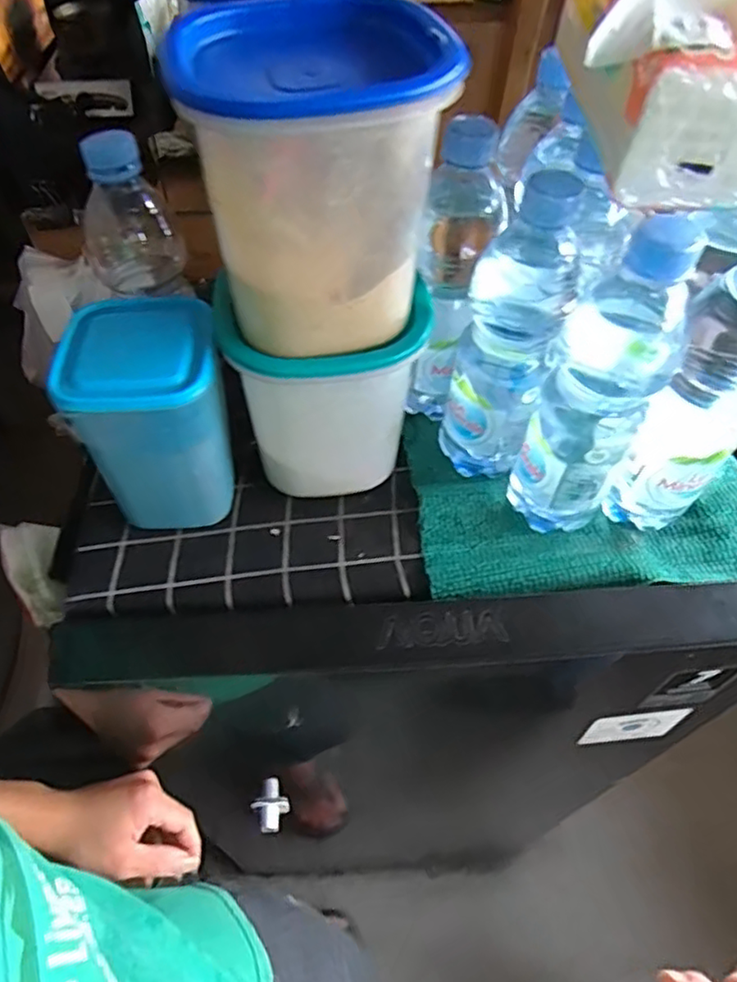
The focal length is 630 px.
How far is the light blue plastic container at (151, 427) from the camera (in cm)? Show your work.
Edges: (142, 297), (142, 530)
True size ≈ 16.7 cm
Size in the image = 530 − 297 = 233 px
Depth = focal length × true size ÷ size in the image = 630 × 16.7 ÷ 233 = 45.2 cm
